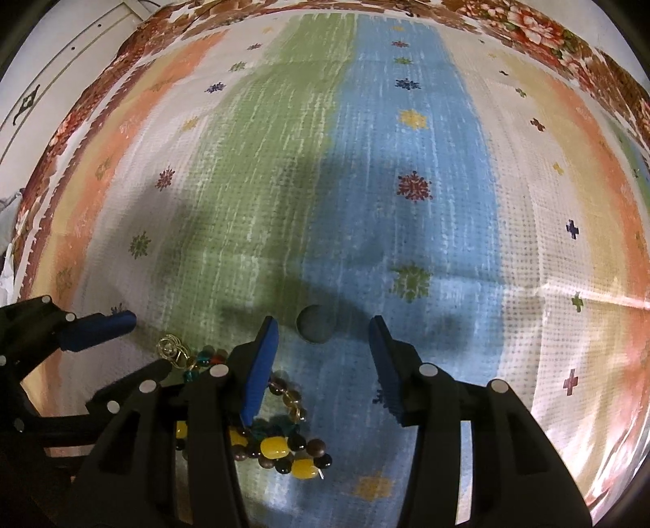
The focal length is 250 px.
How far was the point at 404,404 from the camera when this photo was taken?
0.061 m

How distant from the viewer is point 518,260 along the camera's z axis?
120mm

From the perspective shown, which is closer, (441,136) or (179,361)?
(179,361)

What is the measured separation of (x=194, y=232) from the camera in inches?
5.84

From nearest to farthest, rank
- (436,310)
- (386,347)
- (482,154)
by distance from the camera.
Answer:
(386,347) < (436,310) < (482,154)

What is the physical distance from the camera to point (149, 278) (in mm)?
142

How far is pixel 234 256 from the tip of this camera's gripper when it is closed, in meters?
0.068

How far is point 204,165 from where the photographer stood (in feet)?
0.538

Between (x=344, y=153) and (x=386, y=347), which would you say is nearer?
(x=386, y=347)

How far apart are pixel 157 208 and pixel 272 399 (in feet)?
0.521

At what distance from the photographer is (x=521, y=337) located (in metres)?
0.107

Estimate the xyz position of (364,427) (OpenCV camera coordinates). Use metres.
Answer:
(0.020, 0.084, 0.106)

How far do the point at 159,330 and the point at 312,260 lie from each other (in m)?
0.111

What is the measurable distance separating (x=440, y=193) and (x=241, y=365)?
0.140m

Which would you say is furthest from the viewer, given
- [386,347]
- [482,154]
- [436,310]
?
[482,154]

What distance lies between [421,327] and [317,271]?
2.43 inches

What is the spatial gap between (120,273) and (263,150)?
0.145 metres

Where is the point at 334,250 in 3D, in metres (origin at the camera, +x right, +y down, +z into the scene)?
(0.006, -0.007, 0.134)

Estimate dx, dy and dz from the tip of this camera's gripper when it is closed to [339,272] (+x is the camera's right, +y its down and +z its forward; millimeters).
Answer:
(6, -32, 2)

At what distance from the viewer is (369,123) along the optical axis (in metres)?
0.158

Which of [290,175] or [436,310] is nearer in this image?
[436,310]

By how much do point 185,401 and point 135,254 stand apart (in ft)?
0.466

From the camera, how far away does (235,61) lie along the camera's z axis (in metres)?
0.216

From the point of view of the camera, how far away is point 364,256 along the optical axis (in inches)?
5.18

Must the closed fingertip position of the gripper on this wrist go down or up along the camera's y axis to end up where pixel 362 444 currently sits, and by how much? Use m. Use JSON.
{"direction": "down", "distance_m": 0.057}

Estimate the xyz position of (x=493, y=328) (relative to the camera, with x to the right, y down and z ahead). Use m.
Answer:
(0.094, 0.036, 0.112)

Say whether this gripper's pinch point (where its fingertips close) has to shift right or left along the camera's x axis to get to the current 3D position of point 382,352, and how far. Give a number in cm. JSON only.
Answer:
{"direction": "right", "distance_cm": 2.2}
